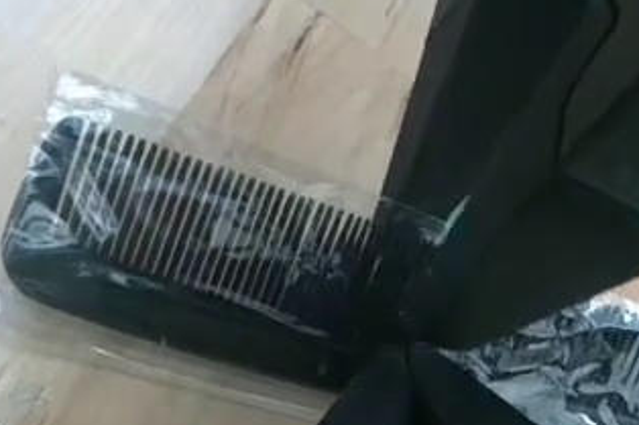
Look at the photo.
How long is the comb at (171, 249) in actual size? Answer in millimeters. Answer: 59
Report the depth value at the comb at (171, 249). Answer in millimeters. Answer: 98
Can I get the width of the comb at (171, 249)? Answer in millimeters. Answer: 28
